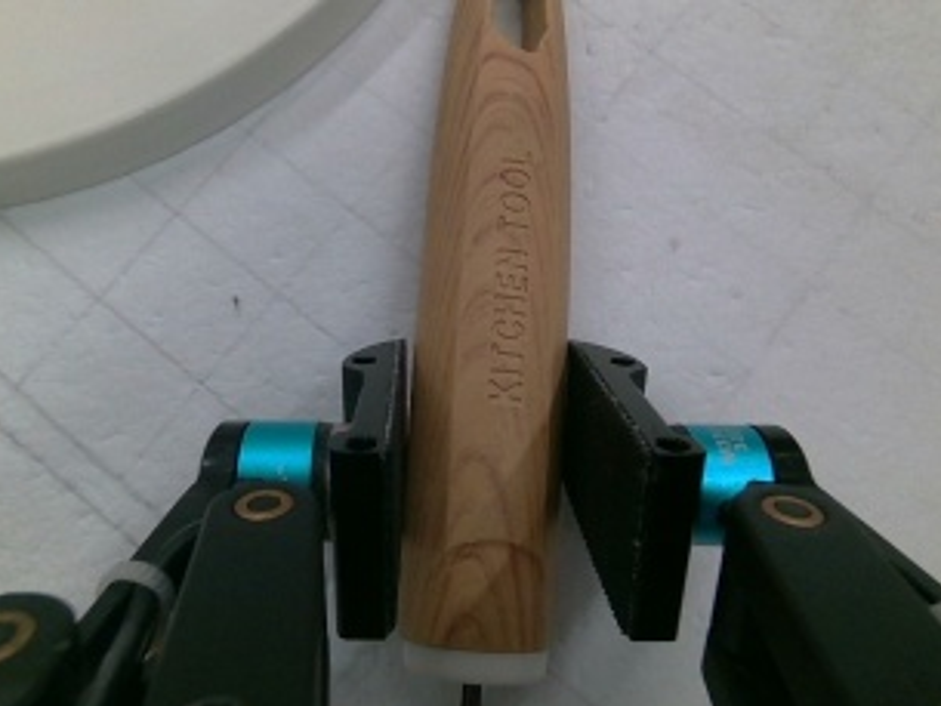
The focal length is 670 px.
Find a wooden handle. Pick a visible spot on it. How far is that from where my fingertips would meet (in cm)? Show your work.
Where the fingertips would meet: at (480, 414), depth ≈ 11.4 cm
Wooden handle: at (492, 300), depth ≈ 9.6 cm
Ahead = object depth − fingertip depth = 9.6 − 11.4 = -1.8 cm
Right of the fingertips ≈ 0.0 cm
Down from the fingertips ≈ -1.7 cm
Distance = √(ahead² + right² + down²) = √((-1.8)² + 0.0² + (-1.7)²) = 2.5 cm
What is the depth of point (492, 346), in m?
0.095
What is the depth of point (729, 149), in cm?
12.2
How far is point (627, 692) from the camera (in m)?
0.105
